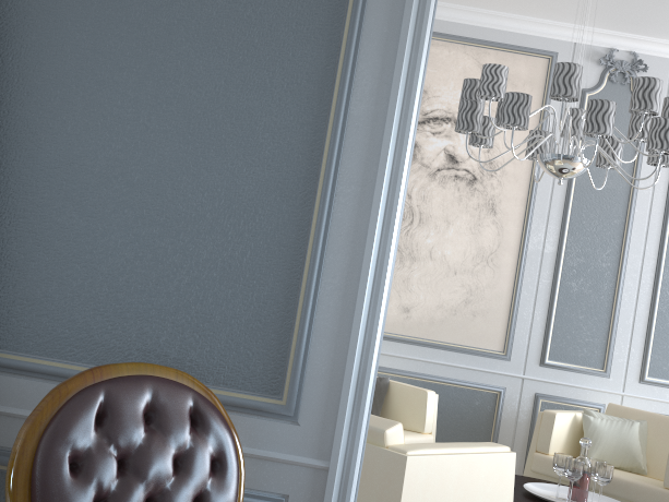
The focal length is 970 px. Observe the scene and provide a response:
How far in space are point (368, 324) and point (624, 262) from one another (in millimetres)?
4080

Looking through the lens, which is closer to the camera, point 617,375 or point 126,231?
point 126,231

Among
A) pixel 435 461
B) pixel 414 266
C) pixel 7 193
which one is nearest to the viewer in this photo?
pixel 7 193

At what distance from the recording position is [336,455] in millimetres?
2026

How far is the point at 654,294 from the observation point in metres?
5.82

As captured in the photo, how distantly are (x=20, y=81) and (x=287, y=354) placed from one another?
808 millimetres

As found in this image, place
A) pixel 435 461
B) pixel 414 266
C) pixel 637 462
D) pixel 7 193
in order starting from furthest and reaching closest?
pixel 414 266 > pixel 637 462 > pixel 435 461 > pixel 7 193

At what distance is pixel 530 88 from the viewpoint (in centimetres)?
579

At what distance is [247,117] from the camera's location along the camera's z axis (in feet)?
6.67

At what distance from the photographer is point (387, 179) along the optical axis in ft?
6.76

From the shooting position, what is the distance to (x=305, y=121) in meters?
2.04

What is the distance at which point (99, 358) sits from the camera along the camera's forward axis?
2003mm

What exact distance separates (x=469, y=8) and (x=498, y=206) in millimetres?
1178

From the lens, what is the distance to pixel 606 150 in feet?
15.4

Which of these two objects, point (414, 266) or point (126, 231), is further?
point (414, 266)

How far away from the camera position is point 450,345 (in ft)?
18.8

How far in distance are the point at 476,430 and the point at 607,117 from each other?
242 cm

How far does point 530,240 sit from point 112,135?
4.10 metres

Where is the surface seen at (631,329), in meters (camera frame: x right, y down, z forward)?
(1.73, 0.45, 5.82)

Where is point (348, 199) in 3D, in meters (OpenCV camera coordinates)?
(0.03, -0.11, 2.05)

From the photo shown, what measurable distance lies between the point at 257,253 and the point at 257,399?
0.30 meters

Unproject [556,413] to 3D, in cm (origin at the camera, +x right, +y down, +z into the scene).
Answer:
(113, 83, 510)

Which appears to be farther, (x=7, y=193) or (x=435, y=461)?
(x=435, y=461)
